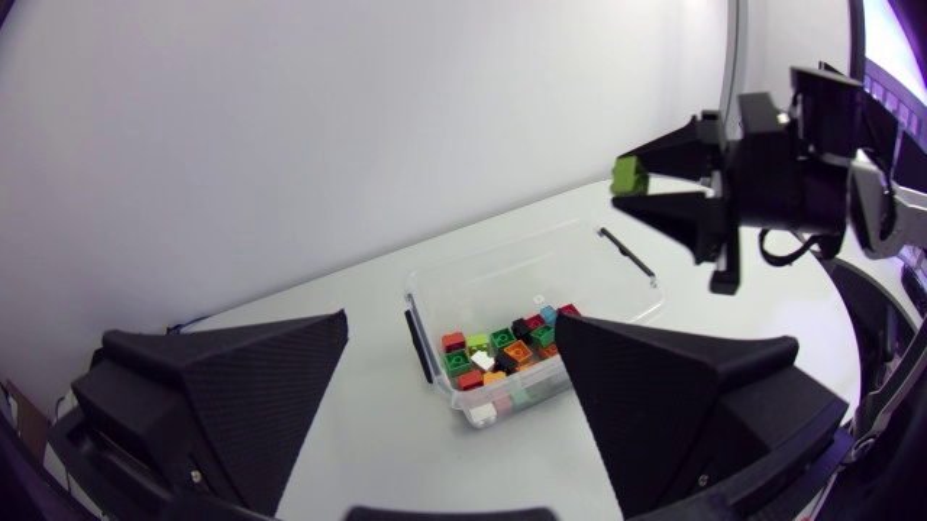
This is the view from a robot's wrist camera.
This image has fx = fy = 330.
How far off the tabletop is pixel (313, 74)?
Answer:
It's 407 millimetres up.
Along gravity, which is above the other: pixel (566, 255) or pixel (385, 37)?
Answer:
It's pixel (385, 37).
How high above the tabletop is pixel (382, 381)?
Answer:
It's 0 millimetres up.
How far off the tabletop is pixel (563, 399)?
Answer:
It's 0 millimetres up.
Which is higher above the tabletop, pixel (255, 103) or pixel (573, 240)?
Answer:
Pixel (255, 103) is higher.
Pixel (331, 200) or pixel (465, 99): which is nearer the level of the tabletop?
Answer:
Pixel (331, 200) is lower.
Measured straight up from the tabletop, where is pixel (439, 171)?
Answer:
It's 150 millimetres up.
